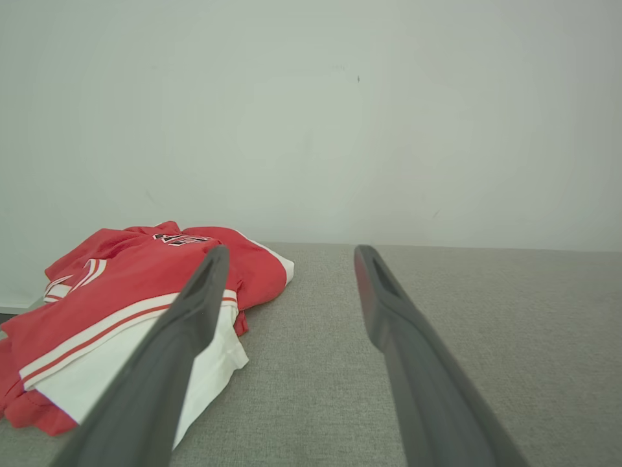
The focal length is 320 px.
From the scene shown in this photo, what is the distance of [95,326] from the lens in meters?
0.222

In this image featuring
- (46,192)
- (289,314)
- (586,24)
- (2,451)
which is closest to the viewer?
(2,451)

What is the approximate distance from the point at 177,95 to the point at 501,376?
62.3cm

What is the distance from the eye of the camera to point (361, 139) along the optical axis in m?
0.599

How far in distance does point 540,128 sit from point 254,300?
2.039 feet

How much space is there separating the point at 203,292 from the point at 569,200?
79.7 cm

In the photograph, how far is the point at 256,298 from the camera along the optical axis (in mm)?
304

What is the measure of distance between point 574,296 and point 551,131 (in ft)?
1.245

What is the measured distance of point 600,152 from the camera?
62.1 centimetres

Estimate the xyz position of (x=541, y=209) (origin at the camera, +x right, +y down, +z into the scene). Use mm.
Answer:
(467, -48, 658)

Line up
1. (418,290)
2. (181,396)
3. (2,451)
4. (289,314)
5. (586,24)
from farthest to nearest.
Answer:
(586,24), (418,290), (289,314), (2,451), (181,396)

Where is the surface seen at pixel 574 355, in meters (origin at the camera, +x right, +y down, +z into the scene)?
(0.235, 0.109, 0.280)

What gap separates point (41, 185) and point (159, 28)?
1.326 feet

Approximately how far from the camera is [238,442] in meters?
0.201

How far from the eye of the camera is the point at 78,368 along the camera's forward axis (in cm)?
20.2

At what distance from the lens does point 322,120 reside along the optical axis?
58.5 centimetres

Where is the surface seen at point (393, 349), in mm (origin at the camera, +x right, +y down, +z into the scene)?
(20, 28, 76)

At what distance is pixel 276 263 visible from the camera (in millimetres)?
351

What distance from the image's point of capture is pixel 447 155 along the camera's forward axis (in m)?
0.615

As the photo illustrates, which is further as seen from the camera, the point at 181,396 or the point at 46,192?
the point at 46,192

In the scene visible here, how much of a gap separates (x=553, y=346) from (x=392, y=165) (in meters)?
0.408

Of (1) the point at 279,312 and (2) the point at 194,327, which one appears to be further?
(1) the point at 279,312

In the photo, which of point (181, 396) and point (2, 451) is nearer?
point (181, 396)
